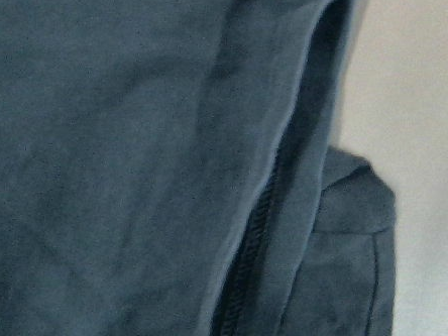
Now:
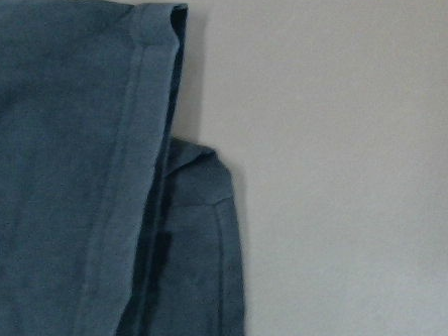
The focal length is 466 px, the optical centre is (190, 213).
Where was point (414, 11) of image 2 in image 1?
out of view
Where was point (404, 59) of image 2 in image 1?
out of view
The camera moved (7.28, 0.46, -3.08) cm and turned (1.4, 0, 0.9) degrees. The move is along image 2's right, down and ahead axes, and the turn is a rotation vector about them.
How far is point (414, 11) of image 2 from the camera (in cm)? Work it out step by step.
Match in image 1: out of view, so can't triangulate
Depth by eye ≈ 24.9 cm
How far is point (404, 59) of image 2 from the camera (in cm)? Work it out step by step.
Match in image 1: out of view, so can't triangulate
Depth by eye ≈ 24.4 cm
